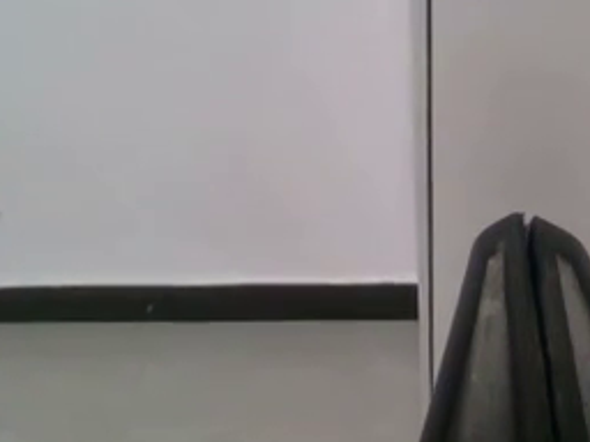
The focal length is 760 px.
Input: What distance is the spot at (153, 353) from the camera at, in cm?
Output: The spot at (153, 353) sits about 125.0 cm away.
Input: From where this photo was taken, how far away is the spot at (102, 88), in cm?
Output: Roughly 102.4 cm from the viewpoint.
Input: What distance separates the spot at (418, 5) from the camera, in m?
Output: Roughly 0.512 m.
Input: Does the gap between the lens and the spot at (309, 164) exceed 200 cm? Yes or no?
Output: no
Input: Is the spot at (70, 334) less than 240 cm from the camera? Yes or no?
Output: yes
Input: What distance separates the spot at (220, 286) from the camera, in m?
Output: Around 1.234 m.
